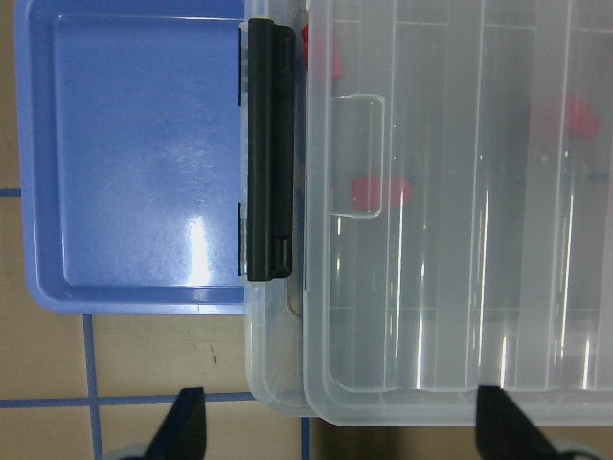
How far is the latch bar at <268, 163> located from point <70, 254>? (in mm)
298
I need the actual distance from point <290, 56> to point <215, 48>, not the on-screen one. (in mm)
193
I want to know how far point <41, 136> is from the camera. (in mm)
453
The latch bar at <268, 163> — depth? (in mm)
307
